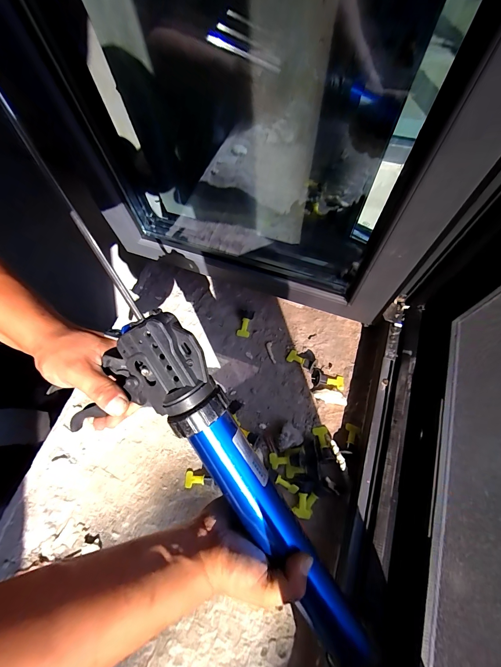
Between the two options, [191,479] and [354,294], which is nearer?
[354,294]

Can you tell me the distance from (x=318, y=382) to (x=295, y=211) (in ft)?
1.469

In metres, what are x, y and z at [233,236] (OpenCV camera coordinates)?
(-0.044, -0.255, 0.777)

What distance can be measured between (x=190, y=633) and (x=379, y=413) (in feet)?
1.491

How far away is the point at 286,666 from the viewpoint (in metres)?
0.460

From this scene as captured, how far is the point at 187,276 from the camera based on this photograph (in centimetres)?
73.5

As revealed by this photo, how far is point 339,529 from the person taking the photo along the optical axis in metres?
0.526

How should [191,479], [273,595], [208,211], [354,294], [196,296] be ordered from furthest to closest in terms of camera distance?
1. [208,211]
2. [196,296]
3. [191,479]
4. [354,294]
5. [273,595]

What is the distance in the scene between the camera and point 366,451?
525 mm

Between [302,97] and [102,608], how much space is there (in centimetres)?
68.6

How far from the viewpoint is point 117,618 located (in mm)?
267

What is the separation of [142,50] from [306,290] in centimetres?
44.9

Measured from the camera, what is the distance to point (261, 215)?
0.761 metres

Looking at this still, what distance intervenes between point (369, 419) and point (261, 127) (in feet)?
2.904

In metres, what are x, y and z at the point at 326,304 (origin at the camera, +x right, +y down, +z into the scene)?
(0.139, -0.054, 0.553)

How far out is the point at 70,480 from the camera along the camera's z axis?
566 mm

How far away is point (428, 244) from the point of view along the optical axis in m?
0.348

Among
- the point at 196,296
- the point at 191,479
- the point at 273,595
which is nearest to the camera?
the point at 273,595

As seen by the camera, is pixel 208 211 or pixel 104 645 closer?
pixel 104 645

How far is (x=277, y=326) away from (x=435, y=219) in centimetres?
39.1

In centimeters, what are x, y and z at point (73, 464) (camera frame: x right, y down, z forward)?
(-33.7, 24.7, 57.5)

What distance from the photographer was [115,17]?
40.5 cm

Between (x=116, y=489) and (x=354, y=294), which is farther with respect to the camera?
(x=116, y=489)
